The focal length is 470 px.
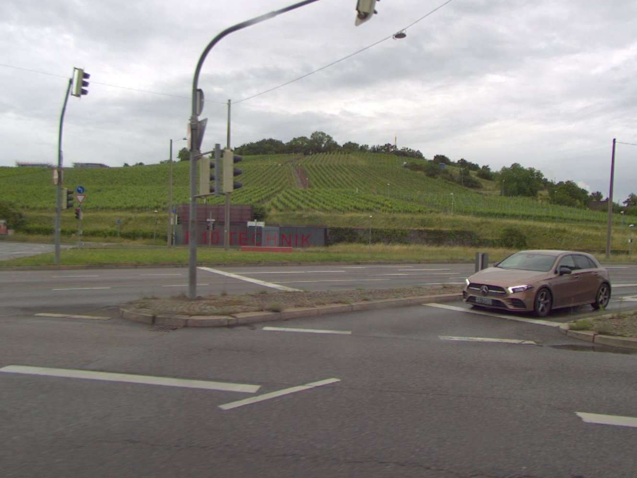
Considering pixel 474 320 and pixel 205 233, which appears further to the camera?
pixel 205 233

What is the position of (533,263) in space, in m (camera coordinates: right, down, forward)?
(5.87, 0.64, 13.13)

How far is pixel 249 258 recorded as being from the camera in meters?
23.0

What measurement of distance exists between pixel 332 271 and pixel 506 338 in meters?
11.7

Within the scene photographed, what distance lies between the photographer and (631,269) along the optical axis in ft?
79.9

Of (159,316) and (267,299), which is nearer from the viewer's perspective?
(159,316)

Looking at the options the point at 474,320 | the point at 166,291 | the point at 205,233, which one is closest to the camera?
the point at 474,320

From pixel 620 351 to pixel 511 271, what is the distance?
3.48m

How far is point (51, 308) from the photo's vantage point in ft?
29.8

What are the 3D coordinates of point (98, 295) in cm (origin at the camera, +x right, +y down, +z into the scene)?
(-518, 127, 1094)

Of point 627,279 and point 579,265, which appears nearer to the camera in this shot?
point 579,265

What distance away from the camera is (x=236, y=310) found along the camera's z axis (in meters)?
8.85

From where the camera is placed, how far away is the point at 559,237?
6542 cm

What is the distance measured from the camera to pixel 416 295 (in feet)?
39.7

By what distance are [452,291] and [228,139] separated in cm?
2877

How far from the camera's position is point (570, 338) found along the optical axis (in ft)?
26.2

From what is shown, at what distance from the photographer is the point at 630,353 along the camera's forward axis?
735cm

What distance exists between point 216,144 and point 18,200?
81526mm

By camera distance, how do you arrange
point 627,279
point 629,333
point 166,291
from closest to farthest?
point 629,333
point 166,291
point 627,279

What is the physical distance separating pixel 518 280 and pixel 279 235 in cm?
5043

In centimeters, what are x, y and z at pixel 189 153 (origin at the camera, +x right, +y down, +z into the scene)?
(-285, -181, 1032)

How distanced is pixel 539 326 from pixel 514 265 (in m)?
2.59

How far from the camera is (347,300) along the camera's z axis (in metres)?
10.6
